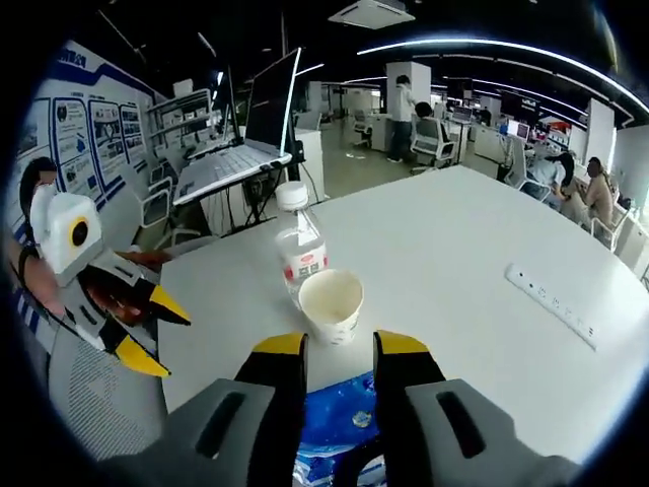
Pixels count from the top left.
| farther of the spot at 161,226 and the spot at 478,237 | spot at 161,226 |
| Euclidean the spot at 199,250–the spot at 366,415 (inches) | 18 |
| farther target (the spot at 355,172, the spot at 199,250) | spot at 355,172 |
| deeper of the spot at 302,296 and the spot at 366,415 | spot at 302,296 |
| true distance the spot at 478,237 to the spot at 355,172 (inches) | 106 |
| real distance the spot at 452,284 to the spot at 302,296 (inches) | 10 |
| the spot at 452,284 depth (from camera) (inches) | 12 |
